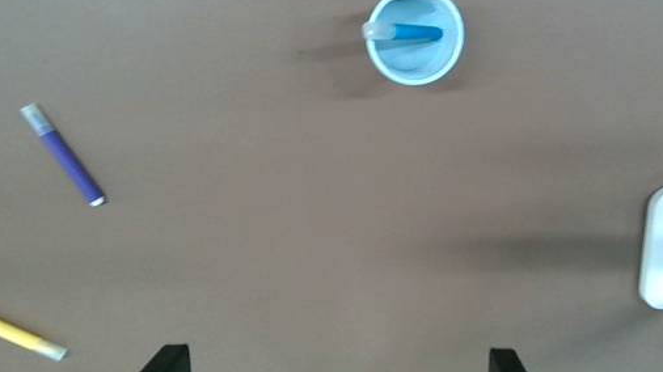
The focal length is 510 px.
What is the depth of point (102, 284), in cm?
63.6
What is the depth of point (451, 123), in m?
0.598
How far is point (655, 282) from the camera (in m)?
0.649
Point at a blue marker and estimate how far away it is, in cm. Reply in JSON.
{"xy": [32, 114], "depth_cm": 56.6}
